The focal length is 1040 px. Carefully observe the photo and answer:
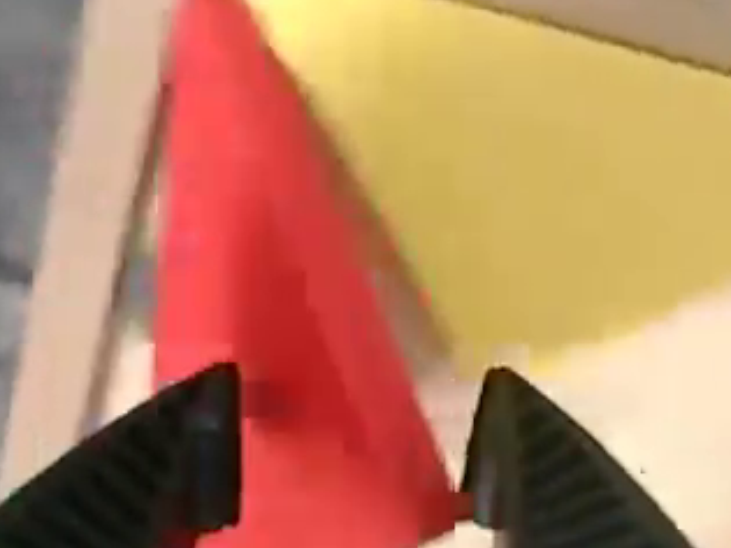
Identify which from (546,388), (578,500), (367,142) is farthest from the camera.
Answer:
(546,388)

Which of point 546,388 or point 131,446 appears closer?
point 131,446

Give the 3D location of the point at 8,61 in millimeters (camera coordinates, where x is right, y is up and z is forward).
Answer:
(-46, 27, 131)

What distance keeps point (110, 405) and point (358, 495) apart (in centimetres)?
4.7

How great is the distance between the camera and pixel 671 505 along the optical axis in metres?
0.161

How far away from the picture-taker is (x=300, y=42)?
122 mm

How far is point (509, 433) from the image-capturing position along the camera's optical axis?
11.7 centimetres

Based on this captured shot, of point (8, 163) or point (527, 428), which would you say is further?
point (8, 163)

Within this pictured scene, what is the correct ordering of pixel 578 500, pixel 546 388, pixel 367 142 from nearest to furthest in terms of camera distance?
pixel 578 500, pixel 367 142, pixel 546 388

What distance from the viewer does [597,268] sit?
132 mm

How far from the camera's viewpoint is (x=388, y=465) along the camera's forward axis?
0.379 ft

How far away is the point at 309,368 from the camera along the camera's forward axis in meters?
0.120

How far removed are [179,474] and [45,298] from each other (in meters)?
0.039

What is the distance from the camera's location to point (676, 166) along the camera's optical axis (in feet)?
0.418

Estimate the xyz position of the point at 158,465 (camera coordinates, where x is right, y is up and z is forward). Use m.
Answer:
(-0.021, -0.020, 0.107)

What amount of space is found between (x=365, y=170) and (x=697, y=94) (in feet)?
0.132

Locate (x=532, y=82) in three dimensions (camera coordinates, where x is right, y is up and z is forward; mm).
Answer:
(20, 23, 123)

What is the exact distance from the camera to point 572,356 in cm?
13.7

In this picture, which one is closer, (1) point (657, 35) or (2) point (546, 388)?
(1) point (657, 35)

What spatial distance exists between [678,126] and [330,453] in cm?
5.7

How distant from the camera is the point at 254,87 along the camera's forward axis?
119 millimetres
